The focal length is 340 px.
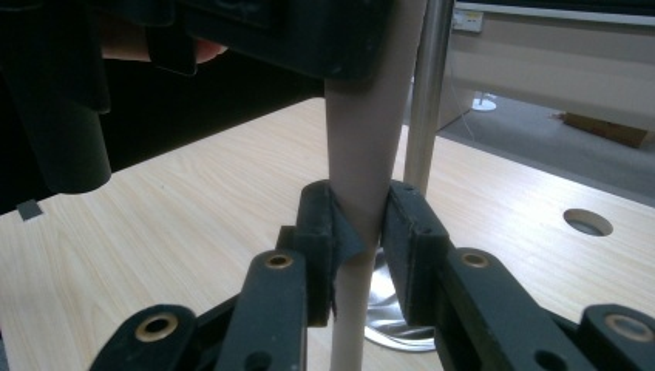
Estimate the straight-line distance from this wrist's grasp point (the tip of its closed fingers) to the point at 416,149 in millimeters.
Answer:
150

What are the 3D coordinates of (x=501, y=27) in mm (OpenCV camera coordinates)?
(770, -698, 1472)

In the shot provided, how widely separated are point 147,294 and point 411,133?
11.33 inches

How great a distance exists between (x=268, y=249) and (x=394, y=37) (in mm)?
333

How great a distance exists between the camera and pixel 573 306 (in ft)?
0.999

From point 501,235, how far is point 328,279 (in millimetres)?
365

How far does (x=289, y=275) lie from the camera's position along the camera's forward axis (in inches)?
2.55

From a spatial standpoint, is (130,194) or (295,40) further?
(130,194)

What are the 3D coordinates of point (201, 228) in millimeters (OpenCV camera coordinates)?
(-149, 51, 400)

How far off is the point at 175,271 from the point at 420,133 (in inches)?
10.98

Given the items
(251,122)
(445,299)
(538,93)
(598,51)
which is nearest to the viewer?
(445,299)

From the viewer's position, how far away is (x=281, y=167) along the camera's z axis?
503 mm

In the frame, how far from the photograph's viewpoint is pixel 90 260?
361 mm

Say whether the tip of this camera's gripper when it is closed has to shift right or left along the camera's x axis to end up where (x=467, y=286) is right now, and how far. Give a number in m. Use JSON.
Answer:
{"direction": "right", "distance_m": 0.017}

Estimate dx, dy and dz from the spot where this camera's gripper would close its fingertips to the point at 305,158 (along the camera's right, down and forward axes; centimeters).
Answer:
(-4.3, -4.8, 41.1)

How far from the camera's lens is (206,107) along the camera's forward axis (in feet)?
2.660

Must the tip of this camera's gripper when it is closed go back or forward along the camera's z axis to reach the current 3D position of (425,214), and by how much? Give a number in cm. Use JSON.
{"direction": "back", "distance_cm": 3.3}

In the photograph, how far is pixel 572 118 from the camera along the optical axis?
2163mm

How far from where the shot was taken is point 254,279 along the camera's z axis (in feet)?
0.209

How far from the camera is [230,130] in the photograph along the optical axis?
608 millimetres

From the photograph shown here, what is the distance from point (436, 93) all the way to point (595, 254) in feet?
0.926

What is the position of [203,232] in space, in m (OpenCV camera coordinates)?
(-0.145, 0.056, 0.393)

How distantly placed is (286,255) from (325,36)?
45mm

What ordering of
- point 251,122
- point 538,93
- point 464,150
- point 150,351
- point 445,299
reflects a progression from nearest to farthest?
point 150,351 < point 445,299 < point 464,150 < point 251,122 < point 538,93

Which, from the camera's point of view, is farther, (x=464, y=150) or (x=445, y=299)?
(x=464, y=150)

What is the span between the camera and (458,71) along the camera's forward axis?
1698mm

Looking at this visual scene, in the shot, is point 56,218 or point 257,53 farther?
point 56,218
